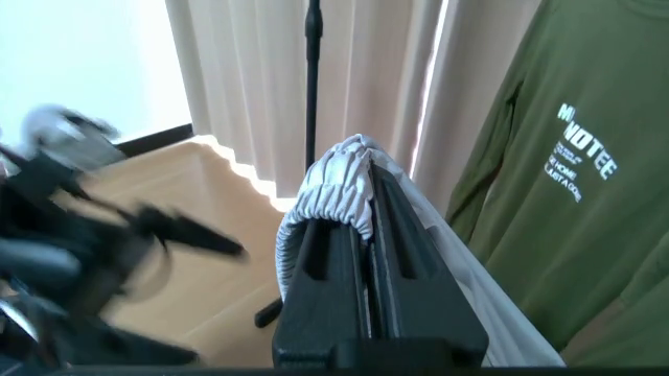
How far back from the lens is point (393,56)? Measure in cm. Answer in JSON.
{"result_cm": 80.6}
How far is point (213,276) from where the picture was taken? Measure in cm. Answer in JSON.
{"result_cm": 120.8}
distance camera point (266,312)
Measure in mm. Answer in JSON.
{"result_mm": 1064}
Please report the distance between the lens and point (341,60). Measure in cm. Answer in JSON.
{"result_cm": 92.1}
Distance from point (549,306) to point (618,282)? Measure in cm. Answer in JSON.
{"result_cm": 9.4}
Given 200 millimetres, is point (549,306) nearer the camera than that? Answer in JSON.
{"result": false}
